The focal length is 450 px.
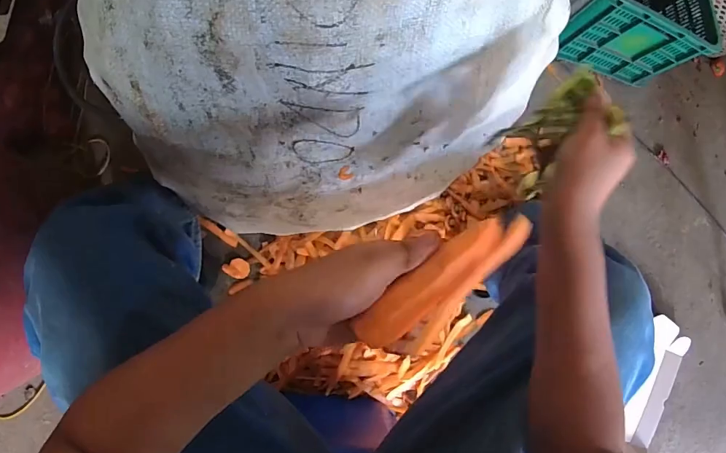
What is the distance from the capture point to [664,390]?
2.991ft

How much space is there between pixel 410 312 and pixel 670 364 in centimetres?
103.7

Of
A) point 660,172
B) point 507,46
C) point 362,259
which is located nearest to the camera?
point 362,259

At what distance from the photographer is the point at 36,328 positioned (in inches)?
11.46

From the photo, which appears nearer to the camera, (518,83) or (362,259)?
(362,259)

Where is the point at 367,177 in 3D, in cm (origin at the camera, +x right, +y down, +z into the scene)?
(0.4, -5.0, 45.8)

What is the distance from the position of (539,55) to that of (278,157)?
0.277m

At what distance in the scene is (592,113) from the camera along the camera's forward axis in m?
0.311

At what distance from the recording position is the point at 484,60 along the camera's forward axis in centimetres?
36.3

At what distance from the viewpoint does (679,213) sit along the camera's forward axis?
95.5 centimetres

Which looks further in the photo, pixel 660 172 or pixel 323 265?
pixel 660 172

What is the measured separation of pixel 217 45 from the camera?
0.913ft

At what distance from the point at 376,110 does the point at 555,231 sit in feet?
0.559

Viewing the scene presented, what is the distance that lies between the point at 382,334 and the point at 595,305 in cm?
16.9

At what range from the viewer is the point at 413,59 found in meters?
0.325

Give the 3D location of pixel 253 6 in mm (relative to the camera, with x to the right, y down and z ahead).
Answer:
(-69, -143, 258)

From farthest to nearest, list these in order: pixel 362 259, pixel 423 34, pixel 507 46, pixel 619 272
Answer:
pixel 619 272, pixel 507 46, pixel 423 34, pixel 362 259

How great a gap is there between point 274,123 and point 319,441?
0.302m

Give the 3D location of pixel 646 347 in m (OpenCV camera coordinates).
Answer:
(0.282, 0.114, 0.369)

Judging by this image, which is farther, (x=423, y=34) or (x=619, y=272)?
(x=619, y=272)

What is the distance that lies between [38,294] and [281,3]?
0.288 m

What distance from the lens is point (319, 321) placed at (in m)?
0.264

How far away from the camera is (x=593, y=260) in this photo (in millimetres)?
309
